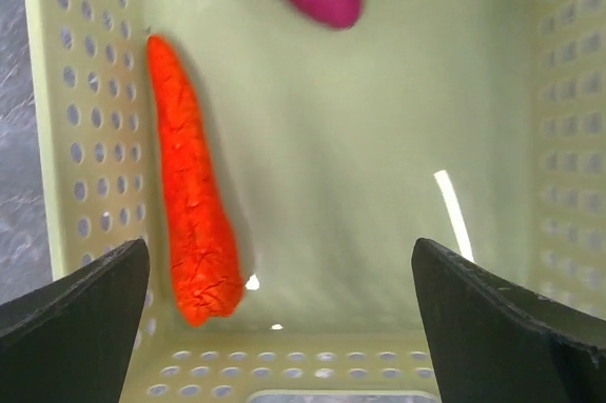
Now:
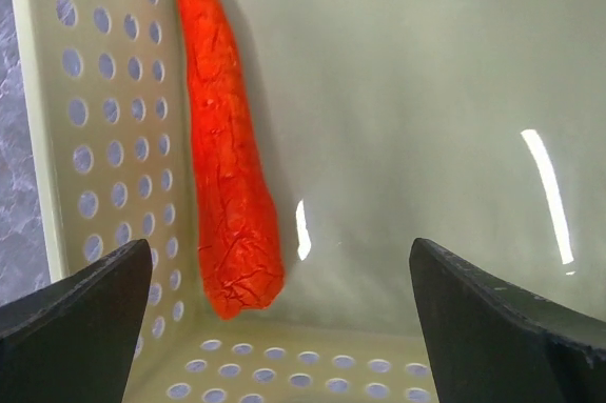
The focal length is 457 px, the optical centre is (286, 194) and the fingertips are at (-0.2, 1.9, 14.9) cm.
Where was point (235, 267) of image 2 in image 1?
[203, 279]
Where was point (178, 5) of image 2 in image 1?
[149, 70]
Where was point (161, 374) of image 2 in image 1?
[141, 378]
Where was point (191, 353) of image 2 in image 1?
[165, 362]
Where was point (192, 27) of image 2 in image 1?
[161, 87]
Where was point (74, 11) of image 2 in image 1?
[75, 75]
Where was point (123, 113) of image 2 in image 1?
[108, 155]
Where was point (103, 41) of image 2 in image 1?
[94, 98]
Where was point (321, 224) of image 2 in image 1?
[272, 245]
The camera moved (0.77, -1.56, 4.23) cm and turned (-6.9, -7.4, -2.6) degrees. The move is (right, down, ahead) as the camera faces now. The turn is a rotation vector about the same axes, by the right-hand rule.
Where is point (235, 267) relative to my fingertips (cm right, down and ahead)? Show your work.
Match in image 1: (203, 279)
Lens distortion: small
Without the rotation = (203, 279) rotated by (6.9, 7.4, 2.6) degrees = (261, 220)
Shift in y = 220 - 267 = -47 px
Pixels from centre = 220 - 194 = 26 px
Depth = (focal length · move down - pixels from centre · move ahead) / shift = (457 · (-1.56) - 26 · 4.23) / (-47) = (-712.92 - 109.98) / (-47) = -822.9 / (-47) = 17.5 cm
Right of the camera = (x - centre x) · depth / focal length = (235 - 286) · 17.5 / 457 = -2.0 cm
Down from the camera = (y - centre y) · depth / focal length = (267 - 194) · 17.5 / 457 = 2.8 cm
Offset = (right, down, depth) - fingertips = (-2.0, 2.8, 17.5) - (-0.2, 1.9, 14.9) = (-1.8, 0.9, 2.6) cm
Would the fingertips close on that exact spot? no
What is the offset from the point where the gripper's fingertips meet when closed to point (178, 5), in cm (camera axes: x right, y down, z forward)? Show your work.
Match in image 1: (149, 70)
Lens distortion: small
Without the rotation = (149, 70) rotated by (6.9, 7.4, 2.6) degrees = (214, 8)
Shift in x = 214 - 178 = 36 px
Pixels from centre = 214 - 286 = -72 px
Depth = (focal length · move right - pixels from centre · move ahead) / shift = (457 · 0.77 - (-72) · 4.23) / 36 = (351.89 - (-304.56)) / 36 = 656.45 / 36 = 18.2 cm
Right of the camera = (x - centre x) · depth / focal length = (178 - 286) · 18.2 / 457 = -4.3 cm
Down from the camera = (y - centre y) · depth / focal length = (5 - 194) · 18.2 / 457 = -7.5 cm
Offset = (right, down, depth) - fingertips = (-4.3, -7.5, 18.2) - (-0.2, 1.9, 14.9) = (-4.1, -9.4, 3.3) cm
Would the fingertips close on that exact spot? no
